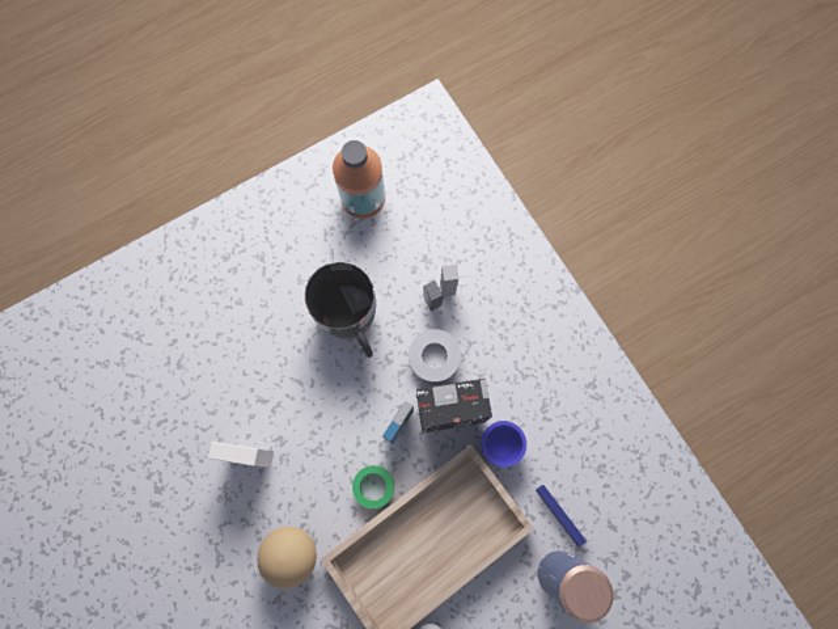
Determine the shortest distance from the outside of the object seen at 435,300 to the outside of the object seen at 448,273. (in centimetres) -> 0.5
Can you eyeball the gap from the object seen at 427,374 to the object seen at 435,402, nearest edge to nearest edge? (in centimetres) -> 1.5
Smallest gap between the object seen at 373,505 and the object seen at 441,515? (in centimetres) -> 0.5
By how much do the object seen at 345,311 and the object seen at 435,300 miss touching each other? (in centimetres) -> 5.9
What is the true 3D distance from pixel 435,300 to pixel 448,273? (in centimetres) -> 4.1
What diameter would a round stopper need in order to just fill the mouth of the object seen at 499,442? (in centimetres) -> 4.4
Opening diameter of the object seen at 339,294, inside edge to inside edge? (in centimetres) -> 8.0
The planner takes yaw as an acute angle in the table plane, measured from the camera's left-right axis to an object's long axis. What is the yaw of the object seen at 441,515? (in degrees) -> 37
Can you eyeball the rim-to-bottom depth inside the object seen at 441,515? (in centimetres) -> 2.6
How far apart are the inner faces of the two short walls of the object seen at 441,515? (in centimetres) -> 20.1
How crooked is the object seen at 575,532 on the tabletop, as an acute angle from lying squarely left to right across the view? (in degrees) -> 53
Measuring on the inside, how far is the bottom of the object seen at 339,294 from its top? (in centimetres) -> 8.5
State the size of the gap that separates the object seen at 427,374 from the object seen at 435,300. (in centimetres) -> 2.8
